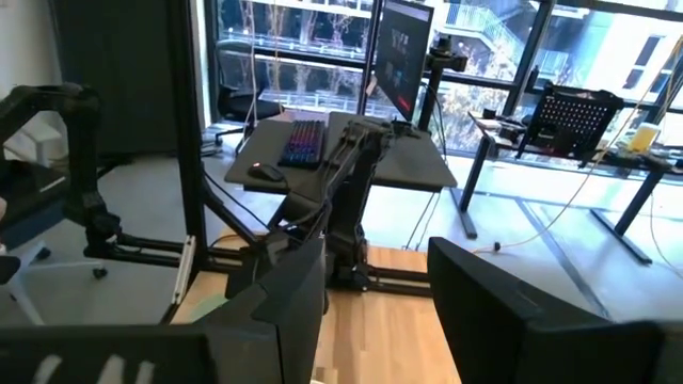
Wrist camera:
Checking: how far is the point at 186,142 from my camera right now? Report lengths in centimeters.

about 68.5 cm

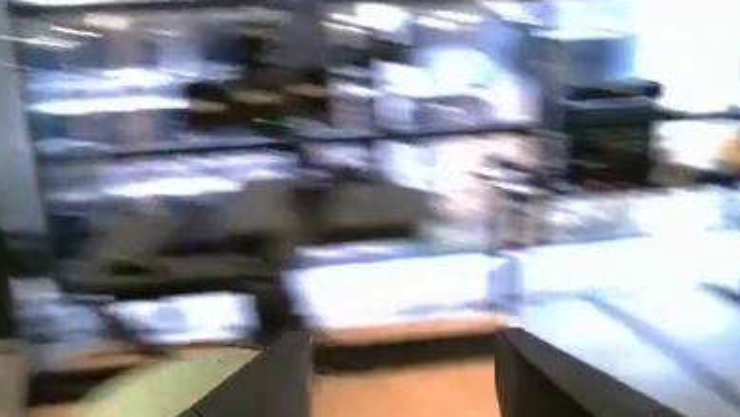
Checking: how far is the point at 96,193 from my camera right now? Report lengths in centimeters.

about 368.4 cm

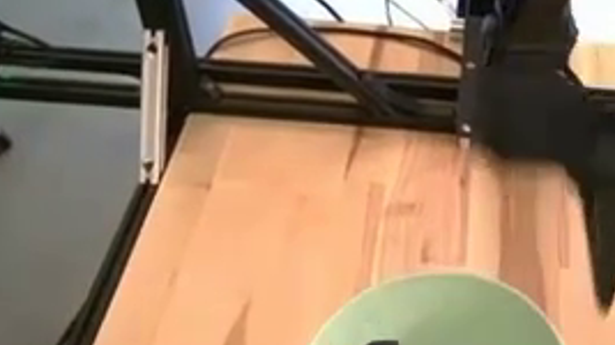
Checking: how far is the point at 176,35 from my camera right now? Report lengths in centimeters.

about 80.9 cm

